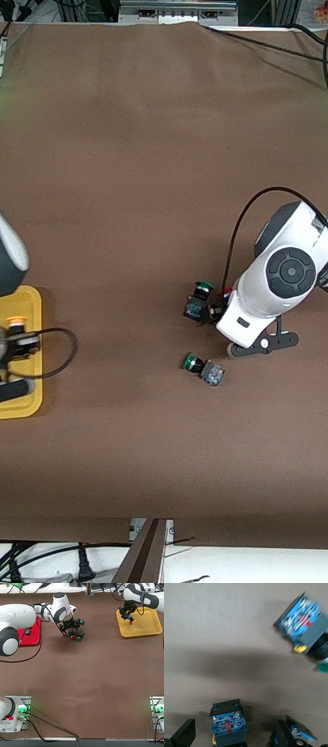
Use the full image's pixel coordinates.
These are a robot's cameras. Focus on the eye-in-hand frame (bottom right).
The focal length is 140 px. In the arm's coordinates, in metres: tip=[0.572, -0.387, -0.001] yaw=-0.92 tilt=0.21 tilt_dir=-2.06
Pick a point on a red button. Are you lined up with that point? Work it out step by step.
Red button: pixel (228, 728)
Going straight down, the gripper lands at: (236, 722)
Gap right in the image ~ -0.010 m
Gap up in the image ~ 0.006 m (measured in the arm's xy plane; from this camera angle, the point appears below the landing spot)
Image right, in the arm's axes = (cos(yaw), sin(yaw)) = (cos(-0.92), sin(-0.92)) = (0.606, -0.796)
Image up, in the arm's axes = (-sin(yaw), cos(yaw)) = (0.796, 0.606)
Move = gap right * image right + gap up * image up = -0.010 * (0.606, -0.796) + 0.006 * (0.796, 0.606) = (-0.001, 0.012) m
New position = tip + move = (0.572, -0.387) + (-0.001, 0.012) = (0.571, -0.375) m
Length of the move = sqrt((-0.001)**2 + 0.012**2) = 0.012 m
Lined up (within 0.02 m)? 0.012 < 0.02, so yes
